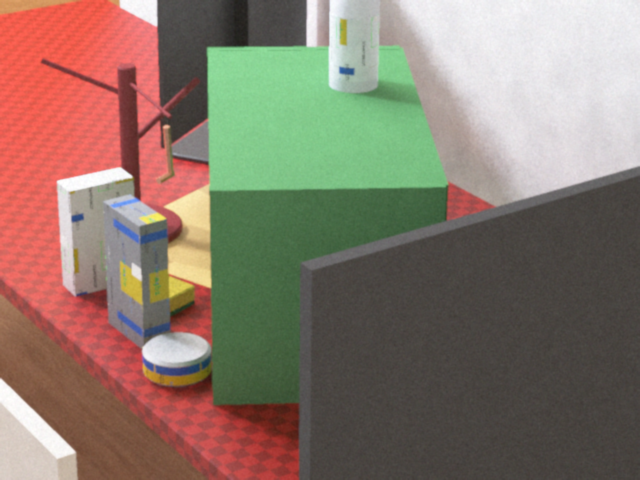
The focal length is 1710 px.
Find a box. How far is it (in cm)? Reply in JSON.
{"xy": [87, 227], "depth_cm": 228.5}
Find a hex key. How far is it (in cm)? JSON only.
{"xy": [168, 156], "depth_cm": 228.8}
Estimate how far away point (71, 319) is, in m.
2.256
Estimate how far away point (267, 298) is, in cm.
200.4
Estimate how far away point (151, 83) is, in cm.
308.7
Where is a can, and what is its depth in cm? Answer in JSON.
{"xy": [177, 359], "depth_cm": 208.9}
